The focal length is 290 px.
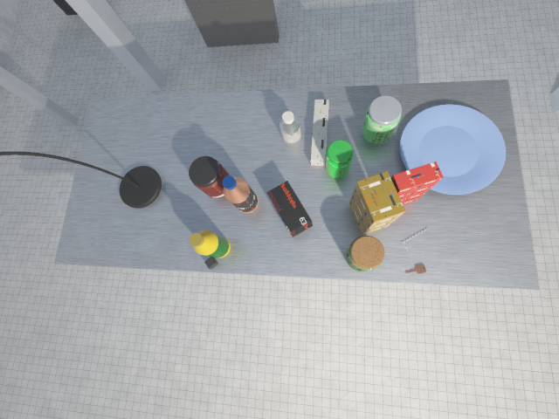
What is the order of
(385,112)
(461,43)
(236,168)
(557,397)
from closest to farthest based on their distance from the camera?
(385,112)
(236,168)
(557,397)
(461,43)

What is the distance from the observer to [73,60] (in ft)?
7.150

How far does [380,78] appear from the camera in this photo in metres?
1.784

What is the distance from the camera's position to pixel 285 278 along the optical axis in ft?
5.187

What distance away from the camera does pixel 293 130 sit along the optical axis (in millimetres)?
777

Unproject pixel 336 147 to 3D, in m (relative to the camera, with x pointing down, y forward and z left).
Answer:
(-0.152, 0.715, -0.141)

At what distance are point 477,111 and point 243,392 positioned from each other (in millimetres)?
1555

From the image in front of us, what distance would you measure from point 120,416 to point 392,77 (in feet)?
8.049

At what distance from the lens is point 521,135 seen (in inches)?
62.34

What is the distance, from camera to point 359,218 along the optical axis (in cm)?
73.0

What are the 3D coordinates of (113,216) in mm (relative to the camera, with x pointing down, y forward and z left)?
(23, 883, 503)

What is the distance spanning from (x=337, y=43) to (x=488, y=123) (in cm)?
141.9

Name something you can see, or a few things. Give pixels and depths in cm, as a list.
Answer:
- bottle (239, 194): 69.2 cm
- box (376, 202): 60.1 cm
- jar (208, 175): 74.6 cm

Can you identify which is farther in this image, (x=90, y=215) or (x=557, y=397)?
(x=557, y=397)

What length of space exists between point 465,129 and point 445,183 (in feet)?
0.556

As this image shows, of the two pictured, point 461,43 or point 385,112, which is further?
point 461,43

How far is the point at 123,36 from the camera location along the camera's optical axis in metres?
1.608

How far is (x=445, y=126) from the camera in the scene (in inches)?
31.50
